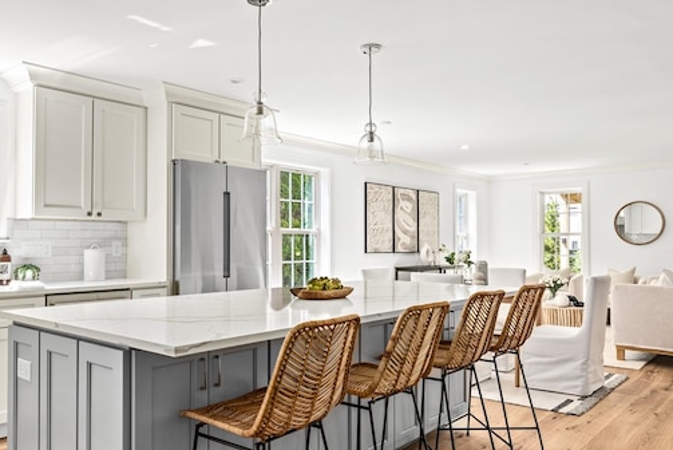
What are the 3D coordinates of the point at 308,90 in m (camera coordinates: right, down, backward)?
(-0.22, -1.04, -4.59)

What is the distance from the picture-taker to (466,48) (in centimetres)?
370

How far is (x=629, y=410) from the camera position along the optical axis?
422 centimetres

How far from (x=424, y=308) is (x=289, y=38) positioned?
1.93 metres

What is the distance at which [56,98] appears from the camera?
407 centimetres

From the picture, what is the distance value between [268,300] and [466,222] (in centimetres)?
770

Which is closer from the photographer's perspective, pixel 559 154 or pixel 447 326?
pixel 447 326

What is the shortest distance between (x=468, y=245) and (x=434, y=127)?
4.49 metres

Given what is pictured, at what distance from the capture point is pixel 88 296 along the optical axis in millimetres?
3831

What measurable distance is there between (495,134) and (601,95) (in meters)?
1.66

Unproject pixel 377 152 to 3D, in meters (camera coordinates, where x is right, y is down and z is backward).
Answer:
(0.25, -0.44, -3.63)

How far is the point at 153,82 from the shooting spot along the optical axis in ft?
14.2

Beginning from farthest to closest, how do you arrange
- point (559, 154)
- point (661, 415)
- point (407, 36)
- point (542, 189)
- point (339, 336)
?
point (542, 189) > point (559, 154) > point (661, 415) > point (407, 36) > point (339, 336)

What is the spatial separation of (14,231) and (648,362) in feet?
18.7

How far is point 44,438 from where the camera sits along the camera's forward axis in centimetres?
218

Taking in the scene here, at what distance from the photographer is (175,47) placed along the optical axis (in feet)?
11.8

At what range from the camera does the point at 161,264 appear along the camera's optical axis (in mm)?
4487

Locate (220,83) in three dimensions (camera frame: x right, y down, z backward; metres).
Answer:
(-0.87, -1.06, -4.40)

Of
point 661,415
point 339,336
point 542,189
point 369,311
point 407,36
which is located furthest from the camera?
point 542,189

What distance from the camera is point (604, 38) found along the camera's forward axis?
3.56m

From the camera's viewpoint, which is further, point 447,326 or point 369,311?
point 447,326

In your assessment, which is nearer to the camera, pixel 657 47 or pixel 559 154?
pixel 657 47

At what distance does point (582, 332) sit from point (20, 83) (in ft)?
14.7
